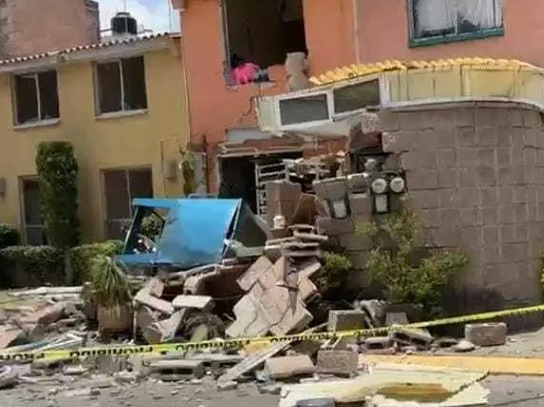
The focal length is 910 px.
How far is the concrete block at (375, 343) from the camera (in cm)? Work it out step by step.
Opposite edges: (360, 343), (393, 343)
Physical size ~ 37.0 cm
Size in pixels = 393 - 360 = 33 px
Distance = focal length * physical size / size in pixels = 910 * 37.0 / 33 = 1020.3 cm
